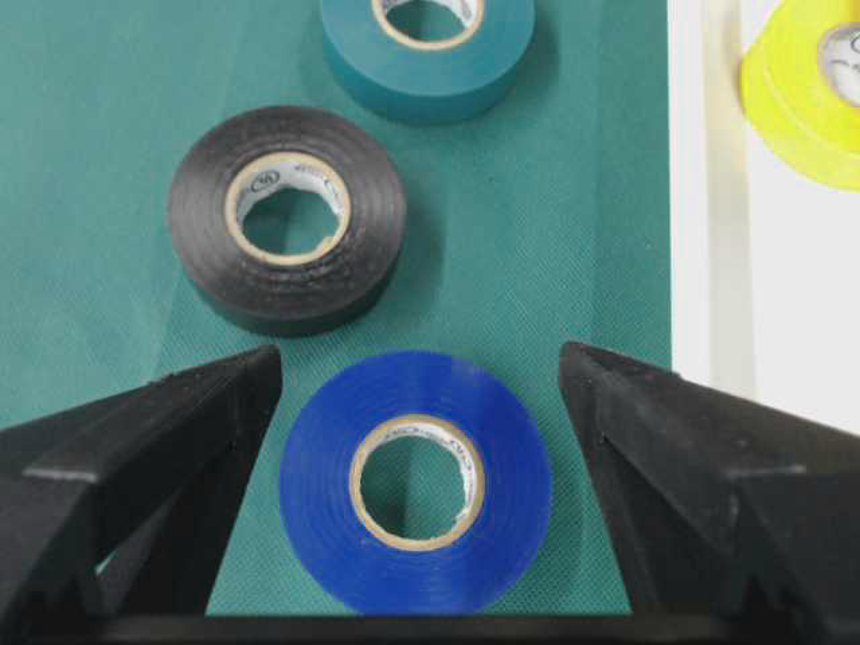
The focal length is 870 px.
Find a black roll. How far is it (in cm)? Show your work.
Pixel: (264, 151)
Endpoints: (239, 116), (342, 322)
Size in pixels = √((342 − 239)² + (322 − 116)²) = 230 px
Real size ≈ 7.0 cm
Depth = focal length × real size / size in pixels = 870 × 7.0 / 230 = 26.5 cm
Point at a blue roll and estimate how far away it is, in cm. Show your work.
Pixel: (434, 397)
Endpoints: (281, 483), (550, 483)
Size in pixels = 550 − 281 = 269 px
Real size ≈ 7.2 cm
Depth = focal length × real size / size in pixels = 870 × 7.2 / 269 = 23.3 cm
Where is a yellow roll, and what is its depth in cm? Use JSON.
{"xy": [801, 67], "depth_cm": 28.5}
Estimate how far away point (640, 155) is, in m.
0.293
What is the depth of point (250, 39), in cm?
29.4
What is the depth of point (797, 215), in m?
0.290
